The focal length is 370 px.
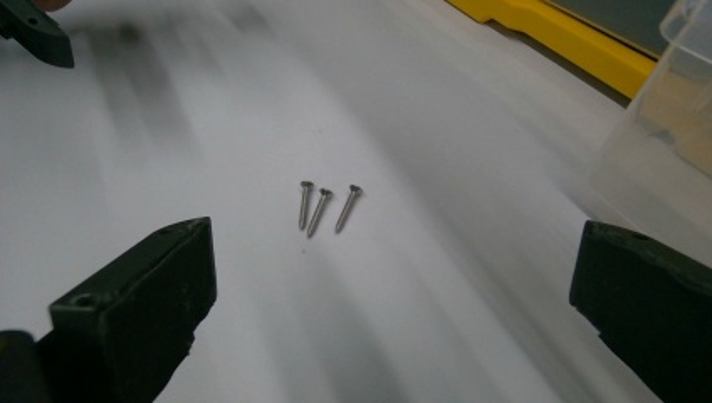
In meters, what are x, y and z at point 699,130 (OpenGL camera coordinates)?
(0.151, 0.031, -0.160)

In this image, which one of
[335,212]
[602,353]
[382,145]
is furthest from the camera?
[382,145]

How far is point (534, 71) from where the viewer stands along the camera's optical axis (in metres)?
0.217

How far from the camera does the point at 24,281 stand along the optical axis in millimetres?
167

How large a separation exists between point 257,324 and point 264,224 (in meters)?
0.047

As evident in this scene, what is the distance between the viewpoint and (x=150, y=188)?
0.627 feet

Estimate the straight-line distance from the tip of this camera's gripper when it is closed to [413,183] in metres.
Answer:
0.070

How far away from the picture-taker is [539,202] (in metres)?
0.167

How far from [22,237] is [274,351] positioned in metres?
0.146

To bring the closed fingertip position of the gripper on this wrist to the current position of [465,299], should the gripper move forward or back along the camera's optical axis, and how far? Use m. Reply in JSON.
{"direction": "forward", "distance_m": 0.033}

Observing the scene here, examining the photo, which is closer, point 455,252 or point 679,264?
point 679,264

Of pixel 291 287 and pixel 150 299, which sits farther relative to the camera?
pixel 291 287

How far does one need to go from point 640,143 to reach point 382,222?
0.137 m

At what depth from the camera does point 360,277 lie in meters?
0.154

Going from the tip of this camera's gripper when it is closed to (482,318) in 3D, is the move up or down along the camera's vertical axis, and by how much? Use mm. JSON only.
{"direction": "down", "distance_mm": 39}

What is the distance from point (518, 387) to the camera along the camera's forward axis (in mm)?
127

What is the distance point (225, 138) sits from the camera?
20.7 cm

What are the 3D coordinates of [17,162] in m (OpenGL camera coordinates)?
(-0.195, 0.023, -0.210)

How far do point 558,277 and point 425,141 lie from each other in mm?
90

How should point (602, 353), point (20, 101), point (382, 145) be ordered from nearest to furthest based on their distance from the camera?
point (602, 353) → point (382, 145) → point (20, 101)

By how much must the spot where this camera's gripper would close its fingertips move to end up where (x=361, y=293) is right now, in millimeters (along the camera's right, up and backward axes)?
(-6, -31, -38)

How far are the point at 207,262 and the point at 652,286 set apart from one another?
91mm

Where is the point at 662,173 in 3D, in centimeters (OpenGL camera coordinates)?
(14.5, 1.3, -17.1)

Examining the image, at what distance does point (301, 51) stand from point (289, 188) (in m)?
0.115

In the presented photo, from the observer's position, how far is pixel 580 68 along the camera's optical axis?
215mm

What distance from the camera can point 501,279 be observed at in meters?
0.149

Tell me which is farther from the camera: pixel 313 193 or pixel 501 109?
pixel 501 109
